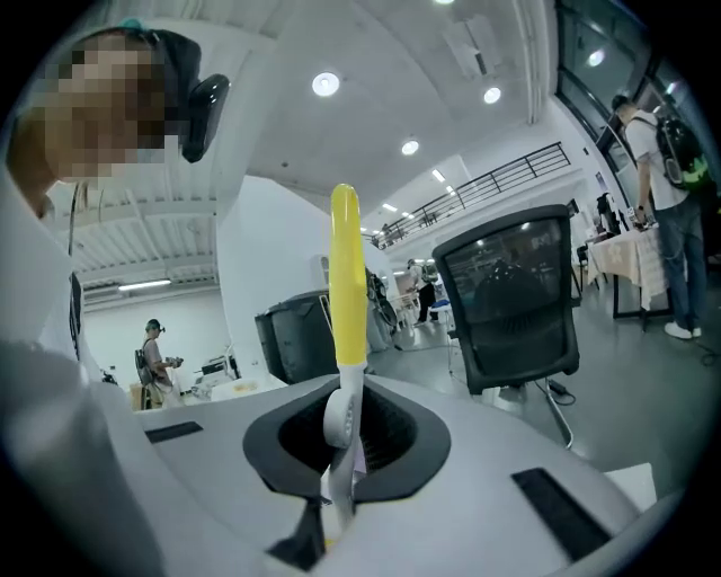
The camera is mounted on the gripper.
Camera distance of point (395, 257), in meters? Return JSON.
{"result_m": 5.934}

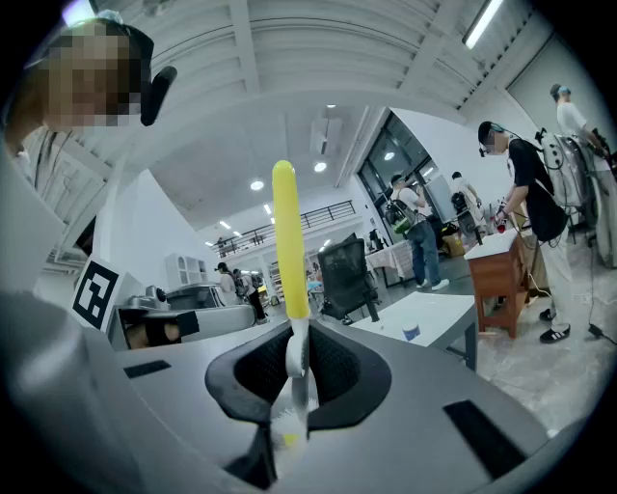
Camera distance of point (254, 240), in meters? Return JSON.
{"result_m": 6.257}

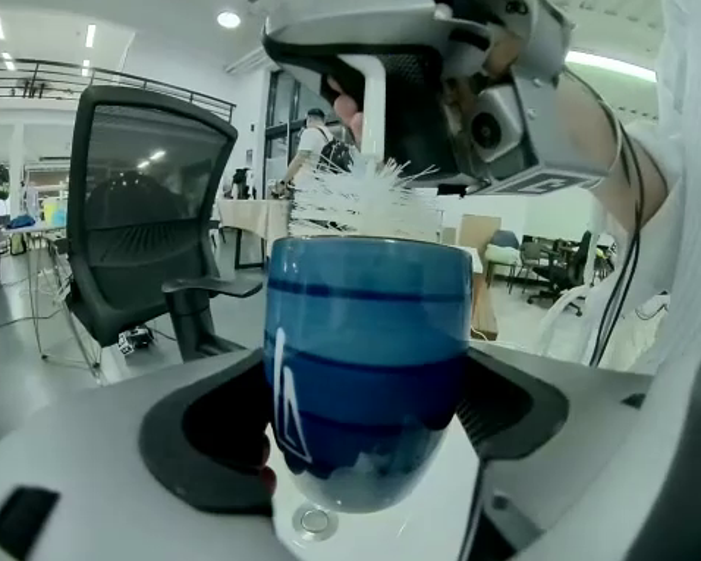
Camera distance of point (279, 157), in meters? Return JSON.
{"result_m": 4.434}

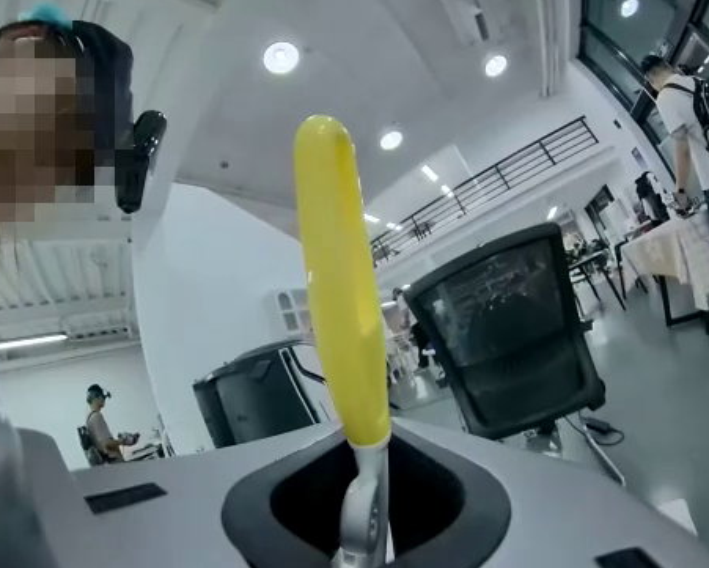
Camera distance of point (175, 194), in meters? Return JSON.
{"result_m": 2.558}

